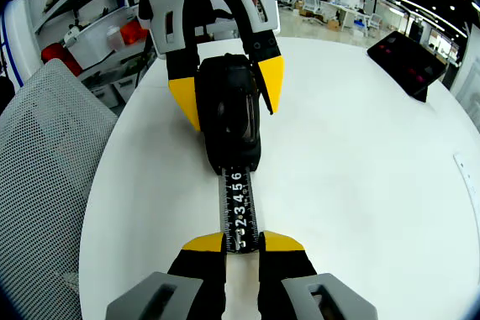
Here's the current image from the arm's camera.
Q: Hey, how wide's the tape measure? Reply in plain English.
A: 0.023 metres or so.
Q: Checking: how far is the tape measure from my camera right now? Reply in plain English.
A: It's 0.119 metres away.
